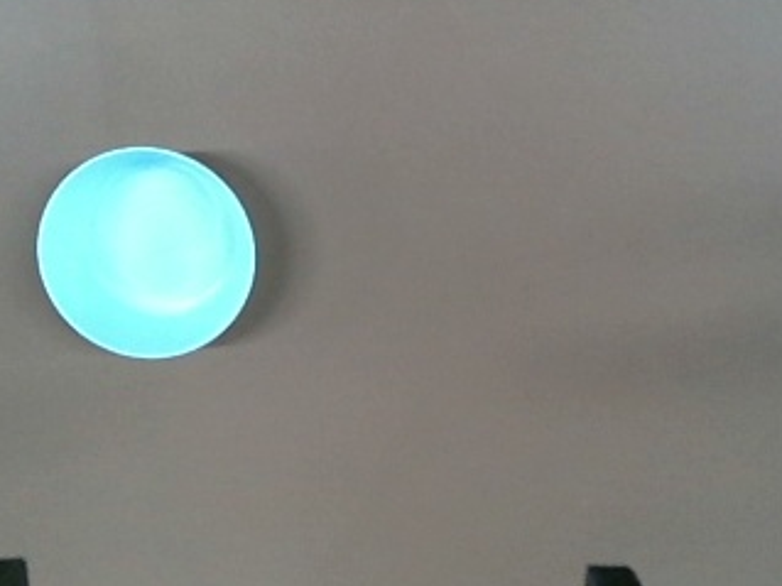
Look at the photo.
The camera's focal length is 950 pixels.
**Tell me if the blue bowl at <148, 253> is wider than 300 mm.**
no

